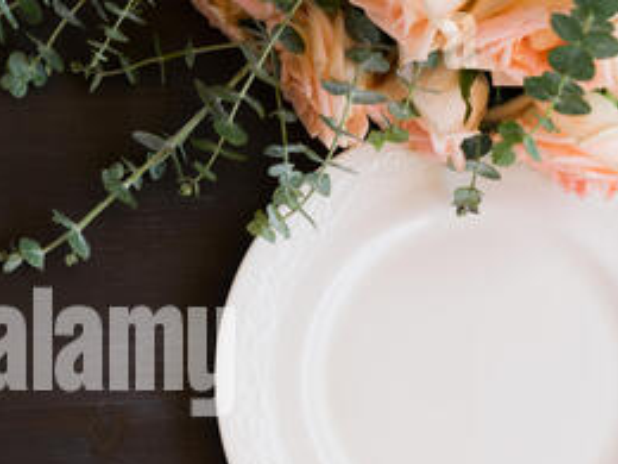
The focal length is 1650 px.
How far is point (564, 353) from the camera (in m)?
0.896
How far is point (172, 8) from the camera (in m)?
0.900
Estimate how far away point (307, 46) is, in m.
0.807
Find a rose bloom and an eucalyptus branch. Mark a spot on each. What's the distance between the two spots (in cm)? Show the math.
Rose bloom: pixel (438, 110), depth ≈ 80.2 cm
Eucalyptus branch: pixel (115, 193), depth ≈ 85.8 cm
Difference across the image ≈ 16.1 cm
Depth difference = 85.8 - 80.2 = 5.6 cm
Distance = √(difference across the image² + depth difference²) = √(16.1² + 5.6²) = 17.0 cm
